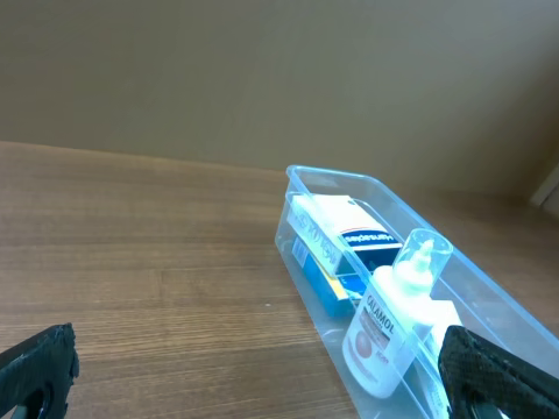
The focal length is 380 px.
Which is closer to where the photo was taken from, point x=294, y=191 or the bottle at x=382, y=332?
bottle at x=382, y=332

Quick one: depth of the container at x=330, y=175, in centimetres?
45.7

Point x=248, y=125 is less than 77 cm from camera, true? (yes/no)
yes

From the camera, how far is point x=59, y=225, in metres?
0.386

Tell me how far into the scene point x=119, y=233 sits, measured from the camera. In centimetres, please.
40.4

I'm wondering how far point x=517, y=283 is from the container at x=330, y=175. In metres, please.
0.343

